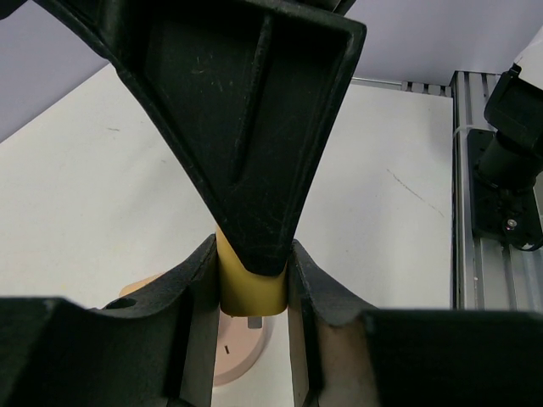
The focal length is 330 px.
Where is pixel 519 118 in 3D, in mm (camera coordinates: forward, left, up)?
(328, -249, 87)

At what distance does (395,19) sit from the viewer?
0.59m

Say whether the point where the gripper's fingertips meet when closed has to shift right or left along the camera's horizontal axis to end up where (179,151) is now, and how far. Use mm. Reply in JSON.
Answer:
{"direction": "left", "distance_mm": 21}

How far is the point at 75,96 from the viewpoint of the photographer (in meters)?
0.64

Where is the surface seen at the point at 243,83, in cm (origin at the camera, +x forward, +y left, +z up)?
(9.3, 0.7, 3.4)

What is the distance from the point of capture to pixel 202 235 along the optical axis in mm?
405

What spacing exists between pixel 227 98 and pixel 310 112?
0.02 metres

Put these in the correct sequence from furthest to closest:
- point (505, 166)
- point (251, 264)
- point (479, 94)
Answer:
point (479, 94), point (505, 166), point (251, 264)

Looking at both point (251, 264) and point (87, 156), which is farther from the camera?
point (87, 156)

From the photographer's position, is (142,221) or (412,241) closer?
(412,241)

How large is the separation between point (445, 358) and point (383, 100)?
608mm

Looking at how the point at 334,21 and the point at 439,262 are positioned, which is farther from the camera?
the point at 439,262

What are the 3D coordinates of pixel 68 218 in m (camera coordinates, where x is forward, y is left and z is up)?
(0.433, 0.266, -0.017)

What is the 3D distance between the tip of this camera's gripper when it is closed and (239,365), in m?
0.18

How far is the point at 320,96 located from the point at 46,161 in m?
0.56

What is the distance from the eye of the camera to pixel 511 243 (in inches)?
14.45

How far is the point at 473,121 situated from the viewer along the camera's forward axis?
520 mm

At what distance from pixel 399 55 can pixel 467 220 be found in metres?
0.39

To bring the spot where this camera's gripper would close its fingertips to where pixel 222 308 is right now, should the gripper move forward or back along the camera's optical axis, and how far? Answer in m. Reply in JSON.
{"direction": "back", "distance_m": 0.022}

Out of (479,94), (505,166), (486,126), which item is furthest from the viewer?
(479,94)

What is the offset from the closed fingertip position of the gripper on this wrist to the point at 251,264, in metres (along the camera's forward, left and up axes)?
(-0.038, 0.000, -0.002)

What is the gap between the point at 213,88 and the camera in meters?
0.09

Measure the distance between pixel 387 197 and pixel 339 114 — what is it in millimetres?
194

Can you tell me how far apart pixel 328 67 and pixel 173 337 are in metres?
0.08

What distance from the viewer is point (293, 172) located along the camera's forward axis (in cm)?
10.1

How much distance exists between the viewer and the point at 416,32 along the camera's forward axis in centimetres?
59.6

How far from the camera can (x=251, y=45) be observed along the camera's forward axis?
0.296ft
